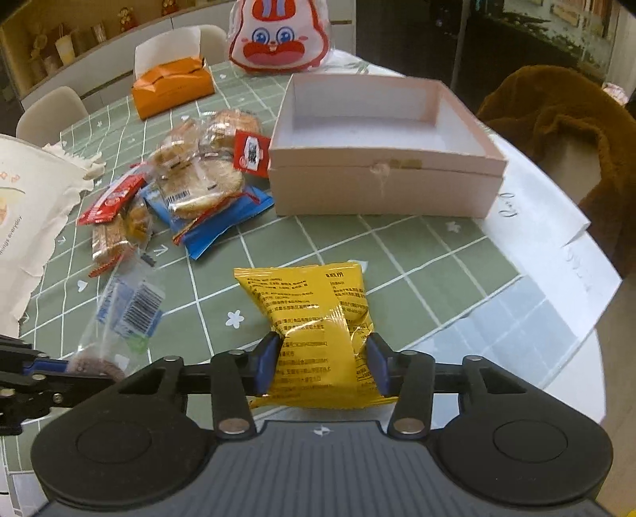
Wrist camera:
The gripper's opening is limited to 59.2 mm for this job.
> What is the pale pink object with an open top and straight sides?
An empty-looking box
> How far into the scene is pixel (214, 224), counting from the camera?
24.4 cm
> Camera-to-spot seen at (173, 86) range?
41.9 cm
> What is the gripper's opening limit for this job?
The gripper's opening is limited to 59.2 mm.
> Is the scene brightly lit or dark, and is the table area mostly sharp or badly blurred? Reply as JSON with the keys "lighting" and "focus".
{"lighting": "bright", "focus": "mostly sharp"}
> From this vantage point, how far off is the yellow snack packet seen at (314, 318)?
14.3 cm
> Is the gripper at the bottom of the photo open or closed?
Partly open, around a packet
